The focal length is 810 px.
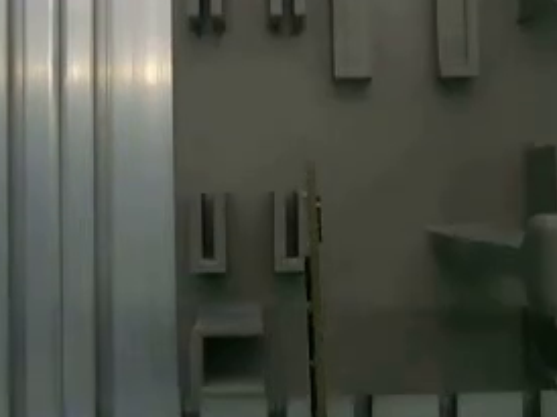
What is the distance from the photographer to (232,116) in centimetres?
36.6

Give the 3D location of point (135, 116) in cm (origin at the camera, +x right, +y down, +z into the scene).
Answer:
(-6.6, -4.2, 37.1)

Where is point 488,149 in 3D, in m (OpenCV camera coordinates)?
(0.096, -0.027, 0.370)

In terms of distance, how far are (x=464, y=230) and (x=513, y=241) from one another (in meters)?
0.07

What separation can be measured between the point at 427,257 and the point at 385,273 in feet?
0.07

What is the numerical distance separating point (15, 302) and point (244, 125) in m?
0.13

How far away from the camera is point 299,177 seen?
366mm

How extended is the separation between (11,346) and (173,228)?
0.09m

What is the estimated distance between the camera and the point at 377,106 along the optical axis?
36.8 centimetres

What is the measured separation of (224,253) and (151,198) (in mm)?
51

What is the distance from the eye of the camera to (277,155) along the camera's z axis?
0.37 m

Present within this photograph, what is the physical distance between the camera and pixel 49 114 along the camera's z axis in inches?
14.58

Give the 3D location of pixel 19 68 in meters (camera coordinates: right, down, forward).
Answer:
(-0.121, -0.066, 0.372)

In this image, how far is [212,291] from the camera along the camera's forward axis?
14.38 inches

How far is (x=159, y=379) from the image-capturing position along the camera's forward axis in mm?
372

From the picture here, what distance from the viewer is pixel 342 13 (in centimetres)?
35.9

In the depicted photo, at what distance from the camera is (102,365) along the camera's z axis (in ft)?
1.22

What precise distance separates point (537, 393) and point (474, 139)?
0.400 feet
